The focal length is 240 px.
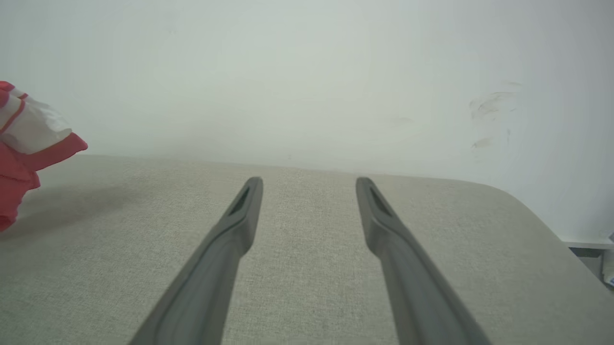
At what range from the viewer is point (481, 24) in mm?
447

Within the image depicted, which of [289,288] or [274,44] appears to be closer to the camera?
[289,288]

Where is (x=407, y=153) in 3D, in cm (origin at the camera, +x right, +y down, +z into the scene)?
(25.7, -4.4, 59.5)

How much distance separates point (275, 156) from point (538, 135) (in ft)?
2.130

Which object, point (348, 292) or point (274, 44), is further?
point (274, 44)

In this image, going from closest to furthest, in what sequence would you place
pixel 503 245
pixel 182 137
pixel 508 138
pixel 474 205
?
pixel 503 245 → pixel 474 205 → pixel 508 138 → pixel 182 137

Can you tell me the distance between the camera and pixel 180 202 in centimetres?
36.1

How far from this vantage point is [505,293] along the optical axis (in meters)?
0.244

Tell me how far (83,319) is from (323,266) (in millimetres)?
245

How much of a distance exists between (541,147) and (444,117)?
0.262 m

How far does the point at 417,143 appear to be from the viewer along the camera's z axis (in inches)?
22.82

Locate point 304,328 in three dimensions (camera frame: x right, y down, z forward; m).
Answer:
(-0.002, 0.146, 0.213)

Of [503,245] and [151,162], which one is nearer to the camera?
[503,245]

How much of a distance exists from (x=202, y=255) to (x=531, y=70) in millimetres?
694

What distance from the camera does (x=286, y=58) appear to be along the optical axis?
20.40 inches

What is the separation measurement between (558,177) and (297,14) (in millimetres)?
763

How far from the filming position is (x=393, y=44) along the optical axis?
483 mm

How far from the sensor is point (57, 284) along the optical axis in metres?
0.239

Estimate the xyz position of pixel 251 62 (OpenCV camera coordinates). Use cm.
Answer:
(-12.4, -24.6, 53.0)

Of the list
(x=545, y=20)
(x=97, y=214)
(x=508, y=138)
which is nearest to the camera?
(x=97, y=214)

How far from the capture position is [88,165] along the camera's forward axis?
48.3 centimetres

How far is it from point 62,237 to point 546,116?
0.930 metres

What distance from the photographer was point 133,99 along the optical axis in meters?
0.609
